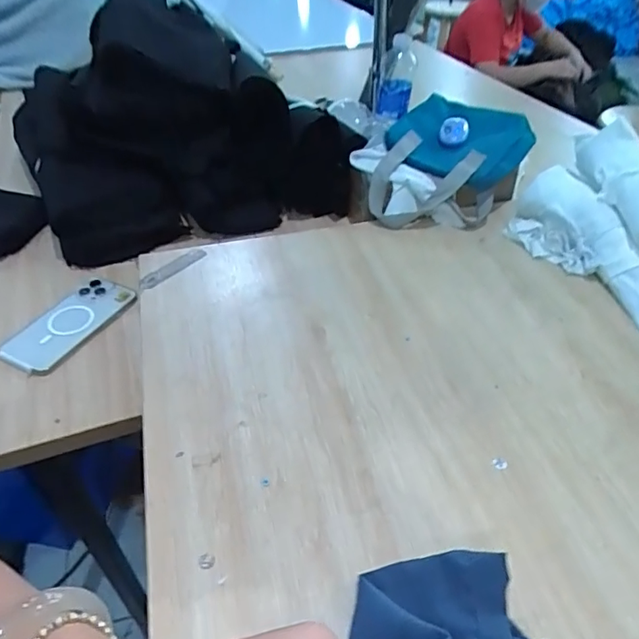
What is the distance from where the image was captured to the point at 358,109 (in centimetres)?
101.9

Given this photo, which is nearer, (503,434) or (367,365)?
(503,434)

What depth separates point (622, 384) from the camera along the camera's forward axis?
20.58 inches

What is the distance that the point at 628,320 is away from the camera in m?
0.584

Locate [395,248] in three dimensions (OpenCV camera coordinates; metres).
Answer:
(0.103, -0.096, 0.702)

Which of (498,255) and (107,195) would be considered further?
(107,195)

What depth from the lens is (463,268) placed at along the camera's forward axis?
2.187 ft

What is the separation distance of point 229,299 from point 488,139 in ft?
1.480

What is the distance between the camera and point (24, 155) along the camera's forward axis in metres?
0.923

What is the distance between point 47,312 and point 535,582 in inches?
23.34

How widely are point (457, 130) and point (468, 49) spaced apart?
156.9cm

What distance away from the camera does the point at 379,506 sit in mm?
432

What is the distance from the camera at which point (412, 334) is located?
1.900 feet

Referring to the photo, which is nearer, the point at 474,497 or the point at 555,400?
the point at 474,497

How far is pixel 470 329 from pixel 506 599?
0.287 m

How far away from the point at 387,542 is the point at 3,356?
48.1 cm

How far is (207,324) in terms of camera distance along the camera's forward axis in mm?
603

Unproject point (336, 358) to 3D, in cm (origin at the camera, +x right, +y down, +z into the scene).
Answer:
(1.8, 4.1, 55.0)

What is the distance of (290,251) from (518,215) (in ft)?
1.073

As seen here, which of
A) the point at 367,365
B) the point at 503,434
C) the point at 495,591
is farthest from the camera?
the point at 367,365

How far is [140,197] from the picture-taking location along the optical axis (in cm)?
79.0

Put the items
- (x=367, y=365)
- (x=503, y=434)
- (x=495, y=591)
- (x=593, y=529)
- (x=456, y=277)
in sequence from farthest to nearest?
1. (x=456, y=277)
2. (x=367, y=365)
3. (x=503, y=434)
4. (x=593, y=529)
5. (x=495, y=591)

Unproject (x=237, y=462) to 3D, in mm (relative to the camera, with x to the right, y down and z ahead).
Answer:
(-73, 126, 461)
